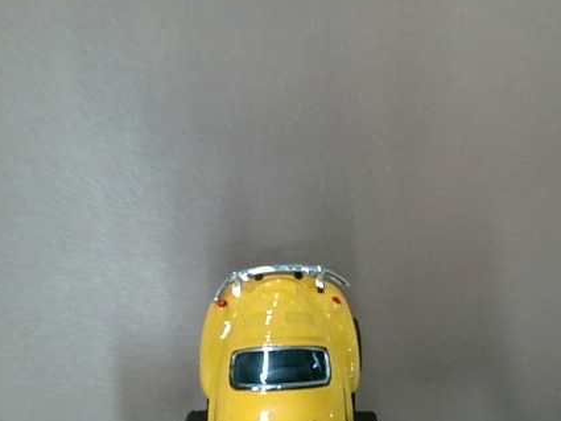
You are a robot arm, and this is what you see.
In the real scene, the point at 395,231 and the car @ 280,334 are separated by 9 cm, point to point.
The straight-line distance between the point at 189,23 and the point at 100,74 is 4 cm.
Between the point at 207,221 and the point at 106,416, the distance is 8 cm.
In this image, the depth of the point at 207,221 is roughly 20 cm.
Relative to the camera, the point at 395,231 is deeper than the car @ 280,334 by 8 cm.
Measured from the camera, the point at 100,74 is 20 cm away.
The distance between the camera and the point at 106,416 comes out to 19 cm.
The point at 189,23 sits 20 cm from the camera.
